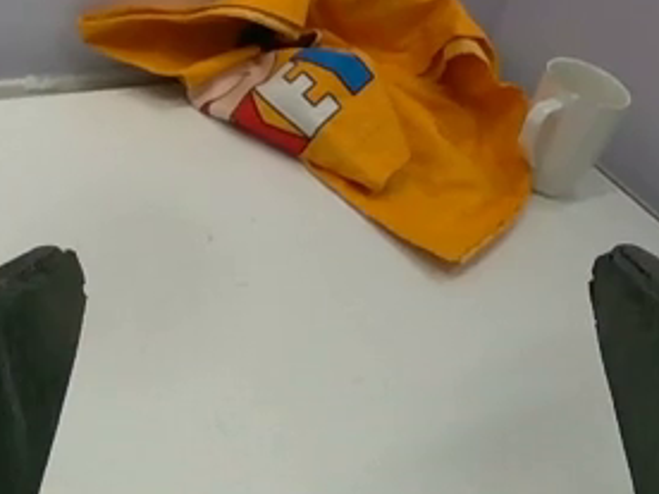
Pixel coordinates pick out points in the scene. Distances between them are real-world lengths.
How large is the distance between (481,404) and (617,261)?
522mm

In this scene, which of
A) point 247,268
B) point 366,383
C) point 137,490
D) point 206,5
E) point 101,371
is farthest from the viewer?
point 206,5

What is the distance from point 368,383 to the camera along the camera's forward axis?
0.623 m

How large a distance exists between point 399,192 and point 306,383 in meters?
0.242

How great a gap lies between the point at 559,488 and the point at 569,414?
2.71 inches

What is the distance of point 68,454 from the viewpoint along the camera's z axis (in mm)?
518

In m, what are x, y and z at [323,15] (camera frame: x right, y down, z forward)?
(-0.006, -0.231, 0.914)

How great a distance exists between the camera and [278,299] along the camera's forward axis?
0.659 meters

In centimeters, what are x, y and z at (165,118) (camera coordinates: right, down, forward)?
(-13.6, -10.9, 78.3)

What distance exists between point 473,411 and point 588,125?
12.38 inches

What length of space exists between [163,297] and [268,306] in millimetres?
72

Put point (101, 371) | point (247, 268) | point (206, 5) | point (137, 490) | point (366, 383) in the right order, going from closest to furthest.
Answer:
point (137, 490) → point (101, 371) → point (366, 383) → point (247, 268) → point (206, 5)

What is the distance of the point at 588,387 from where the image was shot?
0.688 m

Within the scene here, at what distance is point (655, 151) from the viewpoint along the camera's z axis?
3.194 feet

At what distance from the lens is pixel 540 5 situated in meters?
1.058

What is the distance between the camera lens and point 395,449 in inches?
23.18

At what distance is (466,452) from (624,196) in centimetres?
42.0

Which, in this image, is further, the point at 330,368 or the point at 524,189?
the point at 524,189

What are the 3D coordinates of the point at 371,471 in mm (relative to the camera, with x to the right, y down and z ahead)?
(26, 132, 570)

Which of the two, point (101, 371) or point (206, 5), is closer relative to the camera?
point (101, 371)

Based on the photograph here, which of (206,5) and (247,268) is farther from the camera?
(206,5)

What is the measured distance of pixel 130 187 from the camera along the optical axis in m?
0.700

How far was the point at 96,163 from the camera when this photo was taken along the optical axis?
2.323ft
